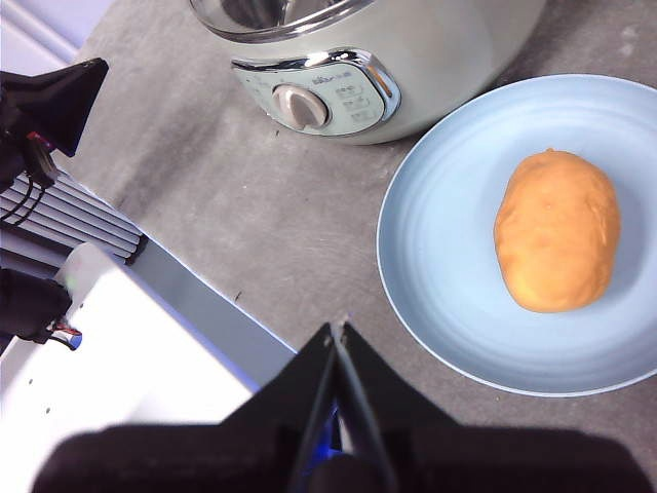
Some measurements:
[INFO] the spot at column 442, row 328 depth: 29 centimeters
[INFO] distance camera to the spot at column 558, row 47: 33 centimeters
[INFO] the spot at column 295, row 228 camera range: 39 centimeters
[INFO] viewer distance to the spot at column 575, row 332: 26 centimeters
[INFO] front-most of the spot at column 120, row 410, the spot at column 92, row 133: the spot at column 120, row 410
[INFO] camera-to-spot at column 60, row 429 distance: 43 centimeters
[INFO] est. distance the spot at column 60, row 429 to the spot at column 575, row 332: 44 centimeters
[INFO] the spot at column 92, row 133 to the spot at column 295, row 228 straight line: 38 centimeters
